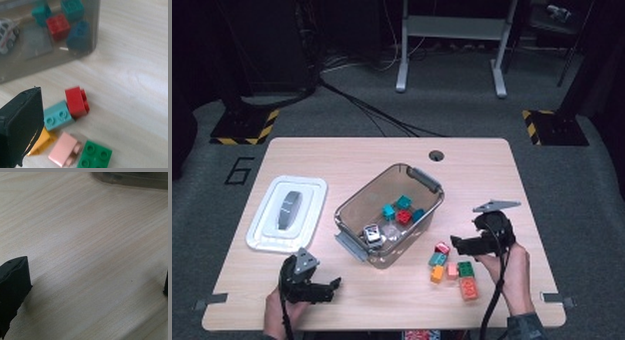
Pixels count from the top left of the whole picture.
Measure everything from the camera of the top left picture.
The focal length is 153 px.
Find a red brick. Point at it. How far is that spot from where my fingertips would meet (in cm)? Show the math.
Where the fingertips would meet: at (105, 92), depth: about 11.2 cm
Red brick: at (76, 101), depth: about 18.5 cm
Forward = object depth - fingertip depth = 18.5 - 11.2 = 7.3 cm
Right of the fingertips: about -2.9 cm
Down from the fingertips: about 1.5 cm
Distance = sqrt(forward^2 + right^2 + down^2) = sqrt(7.3^2 + (-2.9)^2 + 1.5^2) = 8.0 cm
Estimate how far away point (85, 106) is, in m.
0.188
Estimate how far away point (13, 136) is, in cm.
6.3
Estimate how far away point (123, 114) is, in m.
0.206
